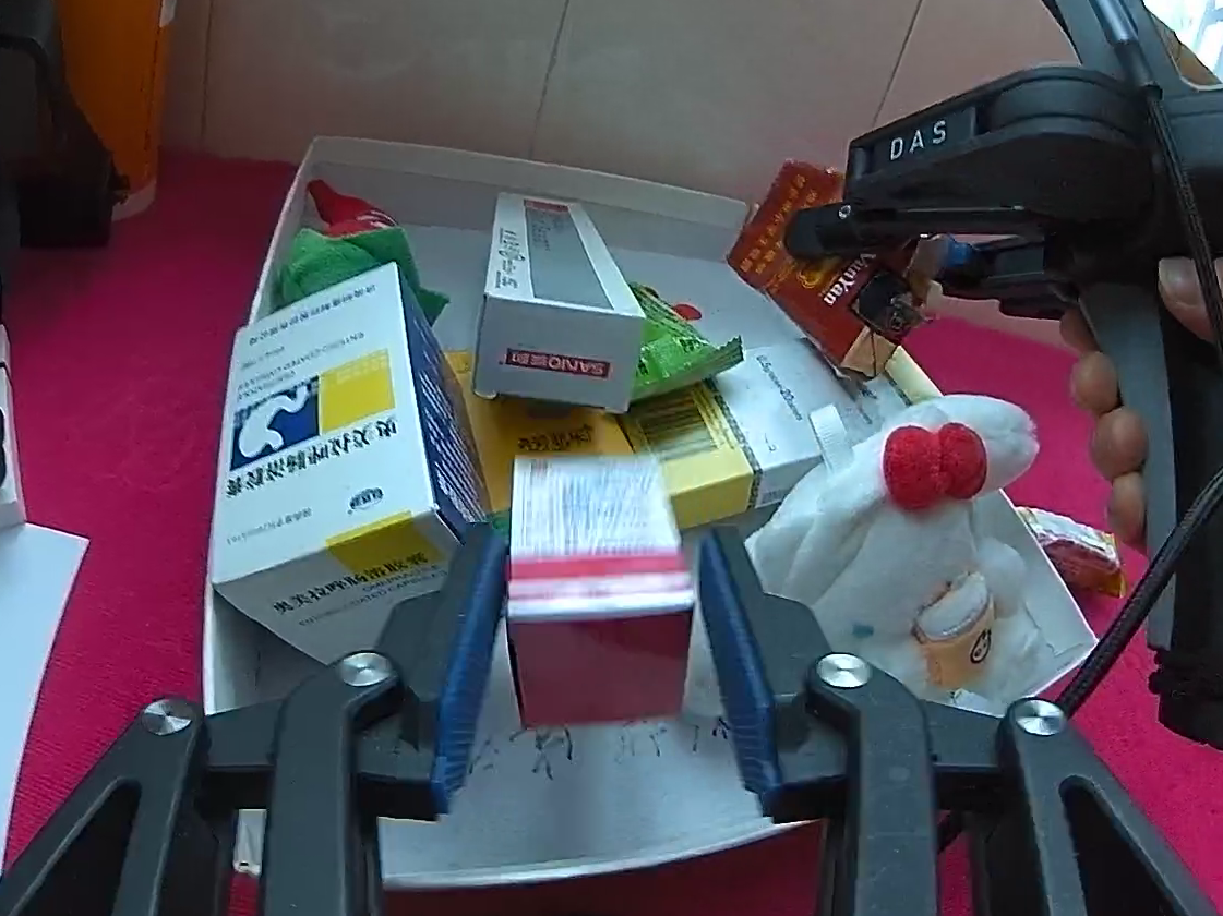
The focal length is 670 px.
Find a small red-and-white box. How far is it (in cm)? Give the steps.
Location: (601, 580)
Endpoints: (507, 593), (696, 589)
Span in pixels = √((696 − 507)² + (593 − 589)²) = 189 px
Real span ≈ 3.0 cm
Distance from the camera = focal length × real span ÷ span in pixels = 670 × 3.0 ÷ 189 = 10.6 cm
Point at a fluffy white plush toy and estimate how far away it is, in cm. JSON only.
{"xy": [912, 537], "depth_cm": 14.2}
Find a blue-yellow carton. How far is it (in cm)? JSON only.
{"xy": [334, 438], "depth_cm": 12.8}
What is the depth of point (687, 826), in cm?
13.9
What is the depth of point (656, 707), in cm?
11.3
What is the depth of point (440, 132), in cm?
34.9
